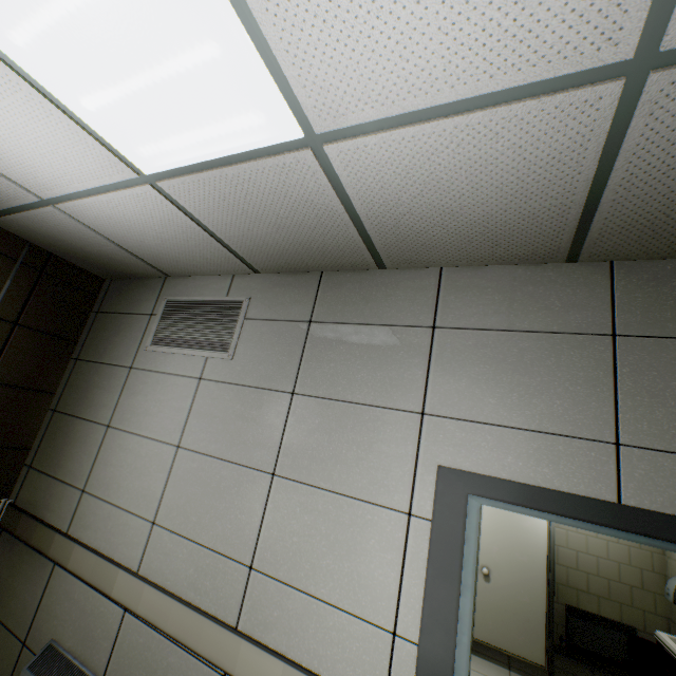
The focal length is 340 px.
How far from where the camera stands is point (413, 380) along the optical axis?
1.86 m

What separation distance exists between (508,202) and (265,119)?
1035 millimetres

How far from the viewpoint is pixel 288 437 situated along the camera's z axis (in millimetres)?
2041

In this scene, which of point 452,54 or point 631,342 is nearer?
point 452,54

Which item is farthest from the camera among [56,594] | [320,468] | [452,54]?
[56,594]

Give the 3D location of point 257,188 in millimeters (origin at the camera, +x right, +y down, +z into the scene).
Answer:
(-397, -734, 1660)

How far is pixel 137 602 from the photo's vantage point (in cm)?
201

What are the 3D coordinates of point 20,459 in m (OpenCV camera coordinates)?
(-2.77, 1.06, 2.95)

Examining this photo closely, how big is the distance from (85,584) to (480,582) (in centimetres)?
447

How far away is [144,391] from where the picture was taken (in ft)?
8.82

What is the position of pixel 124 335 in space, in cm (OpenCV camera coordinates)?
(-193, -2, 304)

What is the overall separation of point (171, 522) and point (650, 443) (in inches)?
102

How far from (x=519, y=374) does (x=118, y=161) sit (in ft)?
7.34

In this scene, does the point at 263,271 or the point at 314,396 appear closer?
the point at 314,396

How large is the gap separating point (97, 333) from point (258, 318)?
187cm

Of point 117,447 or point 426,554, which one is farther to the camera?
point 117,447

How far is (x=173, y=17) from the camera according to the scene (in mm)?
1004

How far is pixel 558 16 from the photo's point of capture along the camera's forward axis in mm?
830

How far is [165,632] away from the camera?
6.17 feet

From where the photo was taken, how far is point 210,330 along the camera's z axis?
2602 millimetres

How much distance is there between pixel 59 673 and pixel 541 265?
144 inches

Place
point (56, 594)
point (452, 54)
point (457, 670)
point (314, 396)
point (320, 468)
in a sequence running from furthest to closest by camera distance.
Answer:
point (56, 594) → point (314, 396) → point (320, 468) → point (457, 670) → point (452, 54)

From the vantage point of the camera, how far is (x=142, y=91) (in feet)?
4.16
